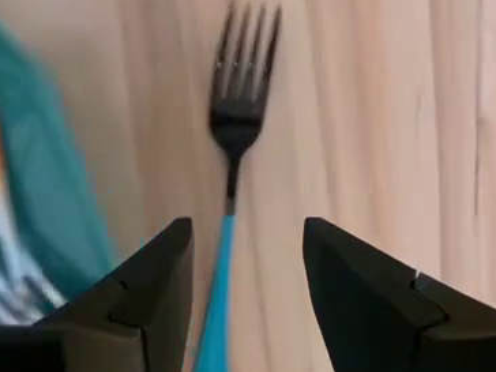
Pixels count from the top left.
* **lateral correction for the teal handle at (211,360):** Left
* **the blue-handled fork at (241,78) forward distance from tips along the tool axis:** 10.9 centimeters
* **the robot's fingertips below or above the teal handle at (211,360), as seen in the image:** Above
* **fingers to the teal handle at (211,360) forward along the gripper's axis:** 7.9 centimeters
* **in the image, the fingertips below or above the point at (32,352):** Above
